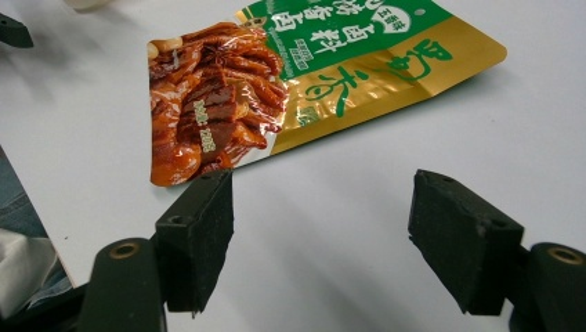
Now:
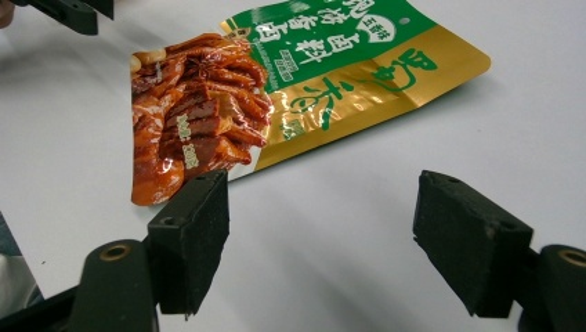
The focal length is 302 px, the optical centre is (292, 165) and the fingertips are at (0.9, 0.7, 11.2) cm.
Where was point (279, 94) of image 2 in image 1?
[295, 82]
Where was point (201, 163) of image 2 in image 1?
[217, 147]
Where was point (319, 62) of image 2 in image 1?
[334, 52]
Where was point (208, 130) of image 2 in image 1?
[224, 115]
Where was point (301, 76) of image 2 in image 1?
[316, 65]
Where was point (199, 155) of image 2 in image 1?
[216, 139]
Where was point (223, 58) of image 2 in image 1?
[239, 46]
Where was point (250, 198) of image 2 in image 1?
[263, 185]
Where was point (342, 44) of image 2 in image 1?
[356, 35]
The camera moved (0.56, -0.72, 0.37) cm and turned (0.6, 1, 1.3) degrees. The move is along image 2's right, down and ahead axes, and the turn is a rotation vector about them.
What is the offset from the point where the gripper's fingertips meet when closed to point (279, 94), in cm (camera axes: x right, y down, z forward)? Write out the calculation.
Same point in image 1: (295, 82)
Lens distortion: small
Without the rotation = (295, 82) rotated by (-0.6, -1, -1.3) degrees = (288, 85)
Shift in x = 288 - 279 = 9 px, too small to triangulate
Depth ≈ 20.8 cm
Right of the camera = (x - centre x) * depth / focal length = (279 - 292) * 20.8 / 302 = -0.9 cm
Down from the camera = (y - centre y) * depth / focal length = (94 - 165) * 20.8 / 302 = -4.9 cm
From the fingertips = (right, down, depth) - fingertips = (-0.9, -4.9, 20.8) - (0.9, 0.7, 11.2) = (-1.8, -5.6, 9.6) cm
Would closing now pinch that exact spot? no
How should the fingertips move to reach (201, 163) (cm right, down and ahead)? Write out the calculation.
Same point in image 1: (217, 147)
Lens distortion: small
Without the rotation = (217, 147) rotated by (-0.6, -1, -1.3) degrees = (211, 152)
Shift in y = 152 - 163 = -11 px
Pixels from centre = 152 - 165 = -13 px
Depth = (focal length * move down - pixels from centre * move ahead) / shift = (302 * (-0.72) - (-13) * 0.37) / (-11) = (-217.44 - (-4.81)) / (-11) = -212.63 / (-11) = 19.3 cm
Right of the camera = (x - centre x) * depth / focal length = (201 - 292) * 19.3 / 302 = -5.8 cm
Down from the camera = (y - centre y) * depth / focal length = (163 - 165) * 19.3 / 302 = -0.1 cm
From the fingertips = (right, down, depth) - fingertips = (-5.8, -0.1, 19.3) - (0.9, 0.7, 11.2) = (-6.7, -0.8, 8.1) cm
Would closing now pinch that exact spot? no
